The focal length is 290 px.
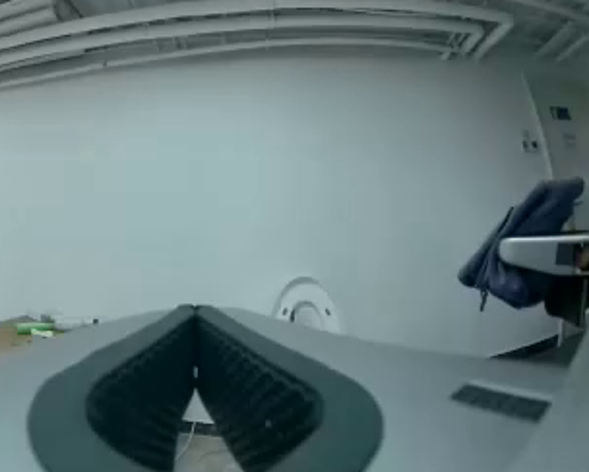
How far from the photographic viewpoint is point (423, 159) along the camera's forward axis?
1.911m

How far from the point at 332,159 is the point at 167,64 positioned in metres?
1.319

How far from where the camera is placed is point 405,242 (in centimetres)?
186.1

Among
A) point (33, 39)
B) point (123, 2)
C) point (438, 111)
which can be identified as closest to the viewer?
point (33, 39)

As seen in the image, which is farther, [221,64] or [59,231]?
[221,64]

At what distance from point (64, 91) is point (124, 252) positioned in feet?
4.480

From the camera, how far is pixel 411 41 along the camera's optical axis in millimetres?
1799

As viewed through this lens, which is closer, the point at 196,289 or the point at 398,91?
the point at 196,289

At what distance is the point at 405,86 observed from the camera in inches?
76.16

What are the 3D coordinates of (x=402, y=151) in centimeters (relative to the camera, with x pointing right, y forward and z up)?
(70.4, 189.1, 50.5)

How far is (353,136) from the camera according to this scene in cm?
185.0

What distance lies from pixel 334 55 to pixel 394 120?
24.17 inches

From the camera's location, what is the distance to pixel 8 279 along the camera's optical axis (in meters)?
1.451

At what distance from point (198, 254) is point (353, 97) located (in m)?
1.416

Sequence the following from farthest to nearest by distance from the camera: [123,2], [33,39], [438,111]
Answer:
[438,111] > [123,2] > [33,39]

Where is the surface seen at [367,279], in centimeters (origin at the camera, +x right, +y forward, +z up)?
(42.1, 181.5, -25.4)

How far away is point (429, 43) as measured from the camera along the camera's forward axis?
1834 millimetres

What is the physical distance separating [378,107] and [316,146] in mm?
522

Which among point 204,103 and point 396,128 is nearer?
point 204,103

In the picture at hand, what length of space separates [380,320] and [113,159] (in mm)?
1934

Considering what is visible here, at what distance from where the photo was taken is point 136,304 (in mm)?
1607

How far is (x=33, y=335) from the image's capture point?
1.096m

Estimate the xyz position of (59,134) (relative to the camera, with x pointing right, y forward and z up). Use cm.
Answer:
(-164.2, 153.3, 67.3)
